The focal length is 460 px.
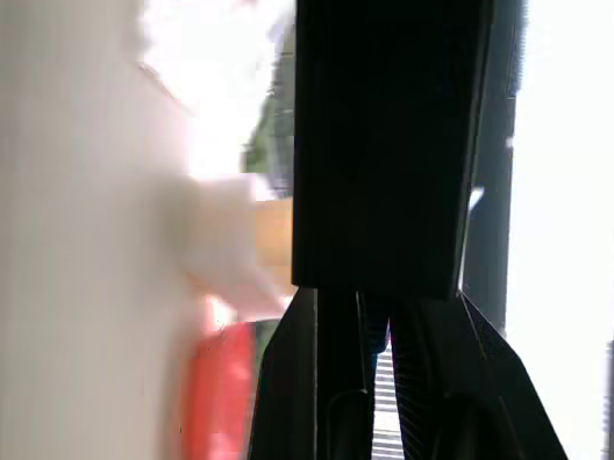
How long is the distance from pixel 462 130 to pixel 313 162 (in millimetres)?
20

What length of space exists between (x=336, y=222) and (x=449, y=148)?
0.018 m

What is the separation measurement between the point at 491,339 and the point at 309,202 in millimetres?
33

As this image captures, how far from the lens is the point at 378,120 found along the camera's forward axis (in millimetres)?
61

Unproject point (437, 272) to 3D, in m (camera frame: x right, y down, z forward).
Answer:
(0.018, 0.006, 0.065)

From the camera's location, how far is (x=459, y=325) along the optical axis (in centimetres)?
6.7

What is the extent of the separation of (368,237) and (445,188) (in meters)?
0.012

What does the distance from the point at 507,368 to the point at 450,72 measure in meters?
0.040

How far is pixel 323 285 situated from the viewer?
0.223 feet

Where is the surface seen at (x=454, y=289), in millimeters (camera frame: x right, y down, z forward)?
(21, 9, 66)

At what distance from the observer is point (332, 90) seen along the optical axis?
6.1 cm

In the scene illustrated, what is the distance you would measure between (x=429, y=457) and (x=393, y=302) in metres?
0.023

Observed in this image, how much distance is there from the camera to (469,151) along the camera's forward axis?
2.41 inches

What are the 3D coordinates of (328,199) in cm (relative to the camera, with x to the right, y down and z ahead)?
(0.3, -0.4, 6.5)

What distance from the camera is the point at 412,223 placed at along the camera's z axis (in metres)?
0.064

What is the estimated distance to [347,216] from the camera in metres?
0.064

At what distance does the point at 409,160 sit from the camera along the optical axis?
6.1 centimetres

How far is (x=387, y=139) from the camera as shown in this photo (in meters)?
0.061
